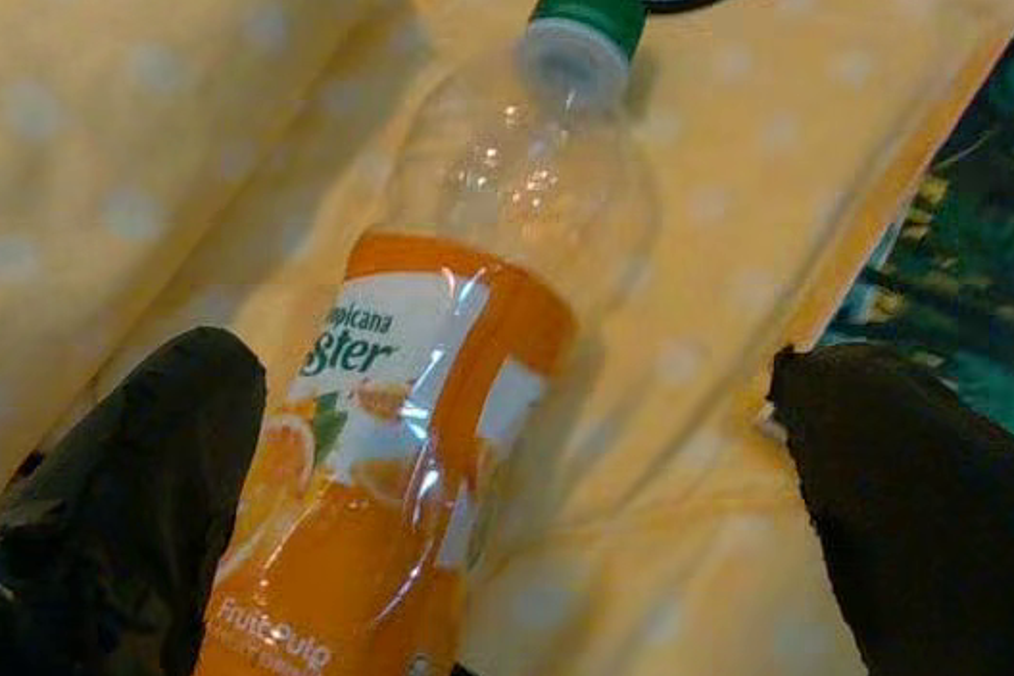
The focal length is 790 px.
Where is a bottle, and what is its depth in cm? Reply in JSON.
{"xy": [507, 237], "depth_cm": 19.9}
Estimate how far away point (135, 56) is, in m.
0.17
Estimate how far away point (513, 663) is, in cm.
17.7
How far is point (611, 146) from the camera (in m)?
0.21
